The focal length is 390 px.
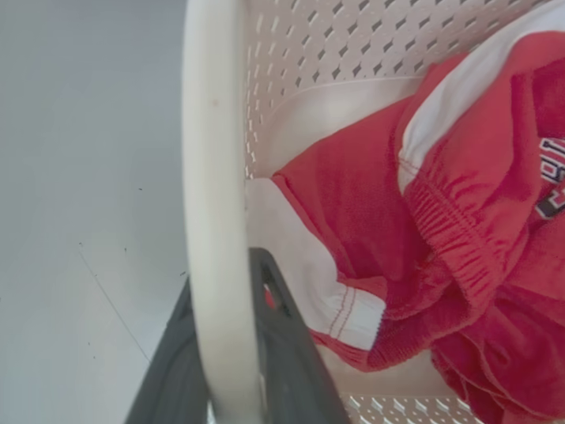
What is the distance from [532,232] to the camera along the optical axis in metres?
0.181

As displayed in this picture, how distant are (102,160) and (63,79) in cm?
5.7

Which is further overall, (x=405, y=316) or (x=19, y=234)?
(x=19, y=234)

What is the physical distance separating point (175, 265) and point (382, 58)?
0.156 m

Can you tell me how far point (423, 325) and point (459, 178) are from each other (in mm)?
63

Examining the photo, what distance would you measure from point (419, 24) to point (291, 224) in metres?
0.110

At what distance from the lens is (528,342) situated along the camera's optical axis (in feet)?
0.585

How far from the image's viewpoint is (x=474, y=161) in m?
0.151

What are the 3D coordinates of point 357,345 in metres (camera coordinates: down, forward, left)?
(0.052, 0.157, -0.029)

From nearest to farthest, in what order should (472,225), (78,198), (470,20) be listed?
(472,225) < (470,20) < (78,198)

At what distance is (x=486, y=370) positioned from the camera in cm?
17.8

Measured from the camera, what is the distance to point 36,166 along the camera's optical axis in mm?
214

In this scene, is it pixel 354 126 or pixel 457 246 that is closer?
pixel 457 246

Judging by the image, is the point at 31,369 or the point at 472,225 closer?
the point at 472,225

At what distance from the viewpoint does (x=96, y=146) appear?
8.63 inches

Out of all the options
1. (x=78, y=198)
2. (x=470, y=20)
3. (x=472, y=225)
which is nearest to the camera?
(x=472, y=225)

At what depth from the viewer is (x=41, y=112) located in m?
0.217

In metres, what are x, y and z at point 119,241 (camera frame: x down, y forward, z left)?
(0.017, 0.217, 0.095)

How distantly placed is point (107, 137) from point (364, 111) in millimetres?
148

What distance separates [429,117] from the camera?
174 mm

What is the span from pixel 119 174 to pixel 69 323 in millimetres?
91

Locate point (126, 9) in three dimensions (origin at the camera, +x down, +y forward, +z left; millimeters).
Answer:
(-126, 227, 97)

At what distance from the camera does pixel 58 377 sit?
0.206 metres
